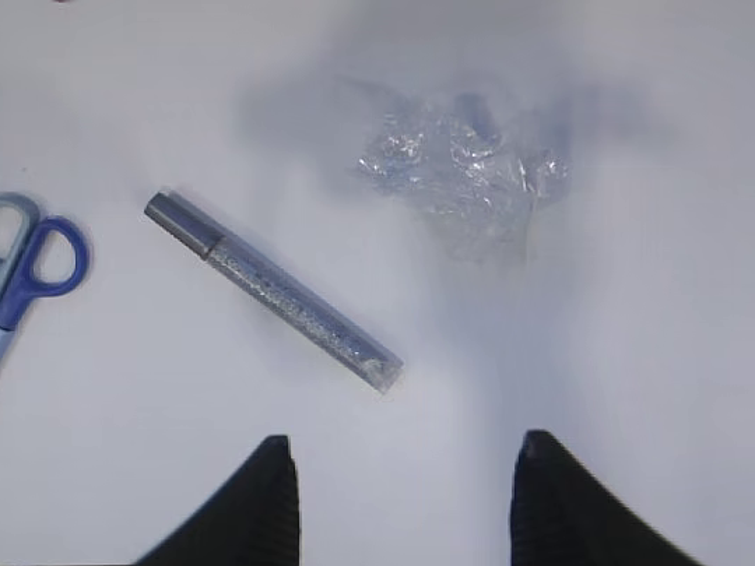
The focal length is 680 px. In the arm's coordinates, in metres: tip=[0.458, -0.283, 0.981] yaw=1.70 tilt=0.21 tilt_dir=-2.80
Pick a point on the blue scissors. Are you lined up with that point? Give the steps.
Blue scissors: pixel (9, 283)
Going straight down, the gripper lands at: (411, 273)
Offset right in the picture ≈ -0.177 m
Offset up in the picture ≈ -0.004 m
Picture right, in the arm's axes = (cos(yaw), sin(yaw)) = (cos(1.70), sin(1.70)) = (-0.129, 0.992)
Picture up, in the arm's axes = (-sin(yaw), cos(yaw)) = (-0.992, -0.129)
Move = offset right * picture right + offset up * picture up = -0.177 * (-0.129, 0.992) + (-0.004) * (-0.992, -0.129) = (0.027, -0.175) m
Goal = tip + move = (0.458, -0.283) + (0.027, -0.175) = (0.485, -0.458) m
Distance to move = sqrt(0.027^2 + (-0.175)^2) = 0.177 m
Lined up (within 0.02 m)? 0.177 >= 0.02, so no
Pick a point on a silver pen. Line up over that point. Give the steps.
Silver pen: pixel (232, 257)
Going straight down, the gripper lands at: (411, 273)
Offset right in the picture ≈ -0.077 m
Offset up in the picture ≈ 0.008 m
Picture right, in the arm's axes = (cos(yaw), sin(yaw)) = (cos(1.70), sin(1.70)) = (-0.129, 0.992)
Picture up, in the arm's axes = (-sin(yaw), cos(yaw)) = (-0.992, -0.129)
Move = offset right * picture right + offset up * picture up = -0.077 * (-0.129, 0.992) + 0.008 * (-0.992, -0.129) = (0.002, -0.077) m
Goal = tip + move = (0.458, -0.283) + (0.002, -0.077) = (0.460, -0.360) m
Distance to move = sqrt(0.002^2 + (-0.077)^2) = 0.077 m
Lined up before moving (within 0.02 m)? 0.077 >= 0.02, so no
